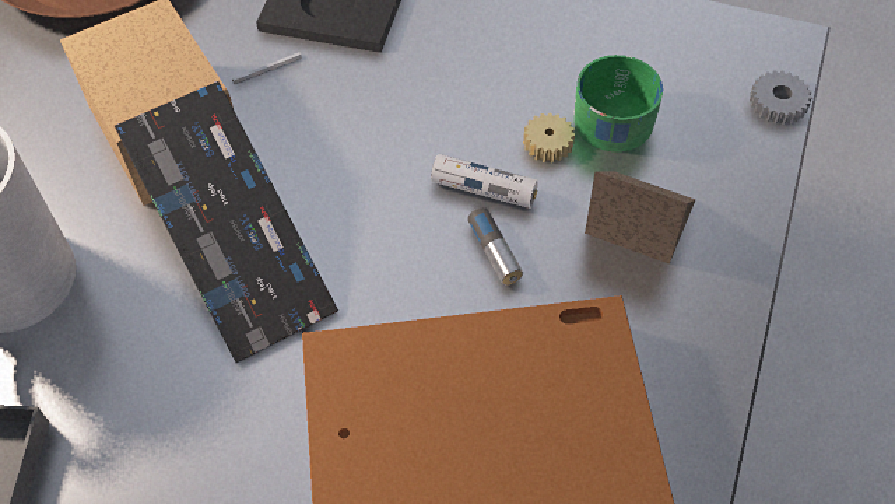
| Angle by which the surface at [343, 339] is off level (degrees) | 0 |
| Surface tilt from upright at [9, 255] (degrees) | 0 |
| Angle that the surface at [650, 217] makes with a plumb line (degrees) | 0 |
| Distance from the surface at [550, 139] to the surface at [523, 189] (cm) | 5 |
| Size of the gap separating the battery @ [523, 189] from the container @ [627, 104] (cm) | 5 |
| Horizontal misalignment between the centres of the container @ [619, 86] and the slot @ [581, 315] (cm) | 17 |
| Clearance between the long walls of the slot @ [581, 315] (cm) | 1 |
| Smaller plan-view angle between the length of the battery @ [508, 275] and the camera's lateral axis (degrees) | 66 |
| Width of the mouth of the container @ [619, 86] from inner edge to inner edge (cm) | 5 |
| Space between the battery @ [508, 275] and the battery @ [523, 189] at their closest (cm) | 1 |
